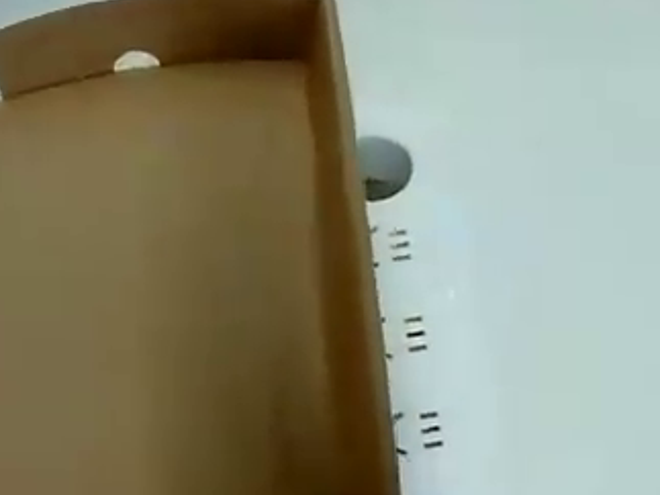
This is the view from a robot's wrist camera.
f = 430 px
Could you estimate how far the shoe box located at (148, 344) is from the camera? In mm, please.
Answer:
136 mm
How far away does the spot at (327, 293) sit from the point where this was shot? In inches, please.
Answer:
5.7 in
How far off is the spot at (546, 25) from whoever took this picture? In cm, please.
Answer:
27.2 cm
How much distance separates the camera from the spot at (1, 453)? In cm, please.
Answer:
11.3 cm
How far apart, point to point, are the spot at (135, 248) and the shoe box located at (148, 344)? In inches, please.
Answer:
1.5 in
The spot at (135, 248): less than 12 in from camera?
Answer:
yep
